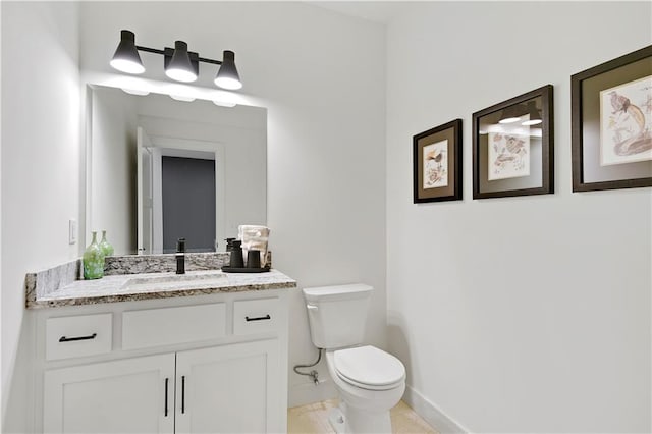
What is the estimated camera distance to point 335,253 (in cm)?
235

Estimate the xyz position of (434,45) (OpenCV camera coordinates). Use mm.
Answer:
(654, -1035, 2055)

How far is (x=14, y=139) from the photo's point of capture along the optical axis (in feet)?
3.69

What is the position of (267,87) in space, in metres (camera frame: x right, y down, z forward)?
(-0.38, -0.83, 2.19)

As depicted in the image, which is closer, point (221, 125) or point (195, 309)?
point (195, 309)

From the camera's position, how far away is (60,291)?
4.59 feet

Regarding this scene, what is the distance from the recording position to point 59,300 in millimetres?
1256

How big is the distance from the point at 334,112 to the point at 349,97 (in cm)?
17

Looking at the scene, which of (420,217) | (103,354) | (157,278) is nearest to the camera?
(103,354)

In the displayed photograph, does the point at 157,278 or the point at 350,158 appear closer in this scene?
the point at 157,278

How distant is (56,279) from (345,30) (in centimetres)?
224

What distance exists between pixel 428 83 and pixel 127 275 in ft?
6.79

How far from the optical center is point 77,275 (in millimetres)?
1694

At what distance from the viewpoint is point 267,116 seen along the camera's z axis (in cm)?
217

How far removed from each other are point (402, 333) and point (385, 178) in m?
1.09

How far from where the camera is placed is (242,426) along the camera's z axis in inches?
61.1

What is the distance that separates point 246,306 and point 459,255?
115cm

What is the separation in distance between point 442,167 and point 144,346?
5.72 feet

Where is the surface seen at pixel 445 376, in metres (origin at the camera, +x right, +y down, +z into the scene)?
(0.68, 0.91, 1.95)

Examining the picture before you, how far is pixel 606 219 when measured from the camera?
121cm

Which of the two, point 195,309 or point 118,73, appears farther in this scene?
point 118,73

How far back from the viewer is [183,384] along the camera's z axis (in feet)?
4.77

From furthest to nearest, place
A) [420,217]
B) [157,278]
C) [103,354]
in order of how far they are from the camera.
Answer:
[420,217]
[157,278]
[103,354]
